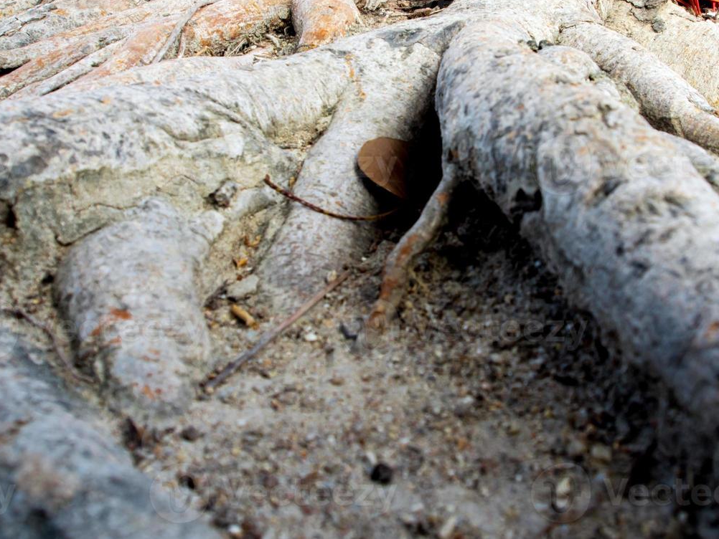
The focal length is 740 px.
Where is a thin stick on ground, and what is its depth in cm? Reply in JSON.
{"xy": [273, 334], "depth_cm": 45.0}
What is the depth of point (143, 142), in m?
0.487
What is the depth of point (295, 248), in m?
0.511
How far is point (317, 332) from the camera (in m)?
0.457
